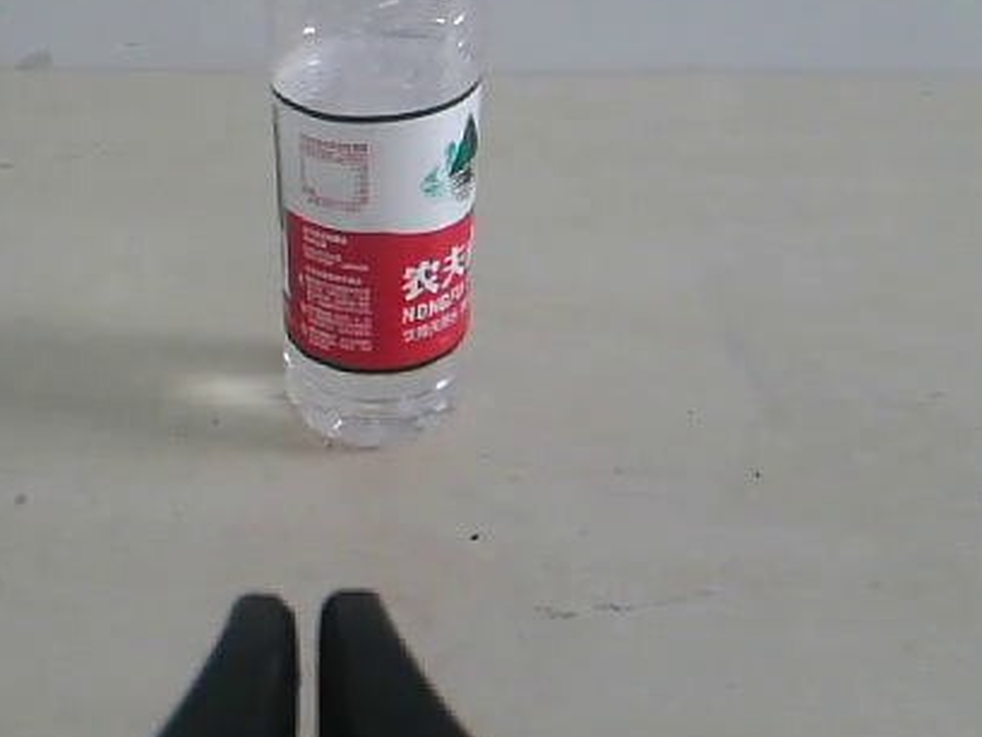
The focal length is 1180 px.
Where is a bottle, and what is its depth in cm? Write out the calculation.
Location: (373, 13)
Opposite edges: (275, 142), (479, 133)
Size in pixels = sqrt((479 - 275)^2 + (142 - 133)^2) = 204 px
Physical size: about 6.2 cm
Depth = focal length * physical size / size in pixels = 1180 * 6.2 / 204 = 35.9 cm
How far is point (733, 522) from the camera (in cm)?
38.3
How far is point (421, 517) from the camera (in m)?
0.386
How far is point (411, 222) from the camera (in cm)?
35.6
